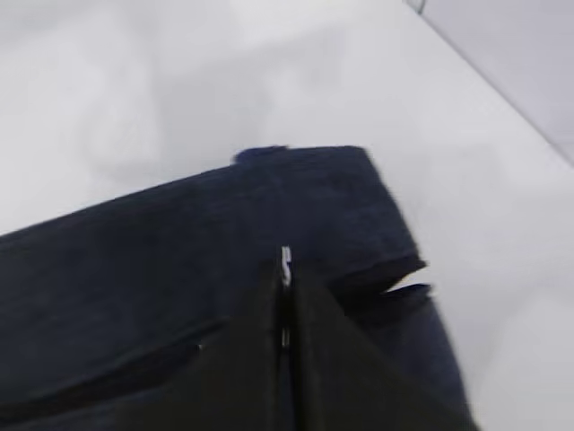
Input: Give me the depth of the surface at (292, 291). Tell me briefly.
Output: The distance from the camera to the surface at (292, 291) is 10.1 centimetres.
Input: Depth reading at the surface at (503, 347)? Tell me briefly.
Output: The camera sees the surface at (503, 347) at a depth of 30.8 centimetres.
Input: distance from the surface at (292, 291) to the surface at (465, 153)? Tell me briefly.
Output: Taking depth into account, the surface at (292, 291) and the surface at (465, 153) are 31.0 centimetres apart.
